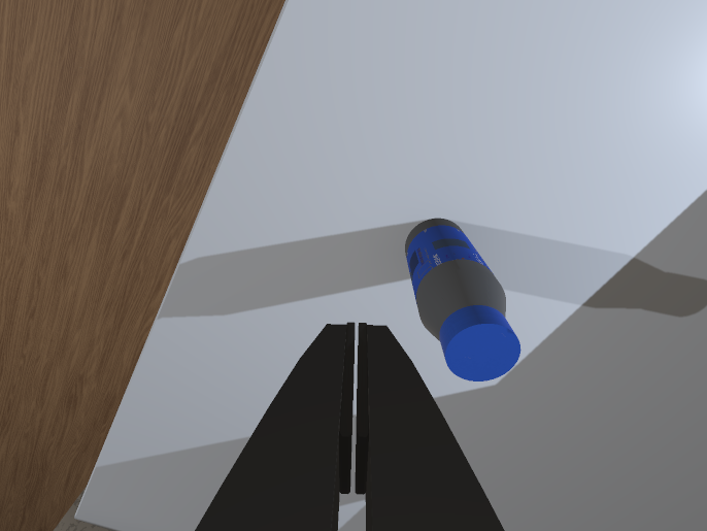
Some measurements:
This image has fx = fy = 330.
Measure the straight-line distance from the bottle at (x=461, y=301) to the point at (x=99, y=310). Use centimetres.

~158.6cm

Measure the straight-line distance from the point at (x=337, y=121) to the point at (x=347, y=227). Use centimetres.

~6.8cm

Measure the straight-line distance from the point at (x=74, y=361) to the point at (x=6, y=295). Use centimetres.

~35.8cm

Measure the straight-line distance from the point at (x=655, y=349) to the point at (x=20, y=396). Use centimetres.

~226.1cm

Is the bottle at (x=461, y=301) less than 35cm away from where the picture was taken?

yes

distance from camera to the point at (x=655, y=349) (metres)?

~0.265m

